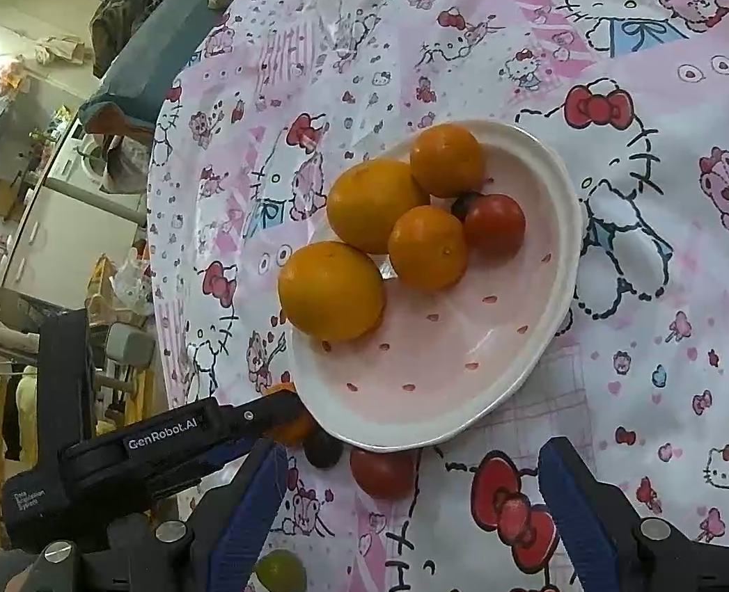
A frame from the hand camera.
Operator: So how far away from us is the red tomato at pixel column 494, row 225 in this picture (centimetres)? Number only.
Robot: 20.4
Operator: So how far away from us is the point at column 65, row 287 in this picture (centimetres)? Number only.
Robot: 201.9
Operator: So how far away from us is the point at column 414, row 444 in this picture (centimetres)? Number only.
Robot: 18.1
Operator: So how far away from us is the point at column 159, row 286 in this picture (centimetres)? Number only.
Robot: 49.1
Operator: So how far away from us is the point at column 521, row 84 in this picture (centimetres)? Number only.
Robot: 23.4
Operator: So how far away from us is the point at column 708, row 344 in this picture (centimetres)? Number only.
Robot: 13.1
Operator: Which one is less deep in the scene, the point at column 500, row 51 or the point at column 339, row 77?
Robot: point at column 500, row 51
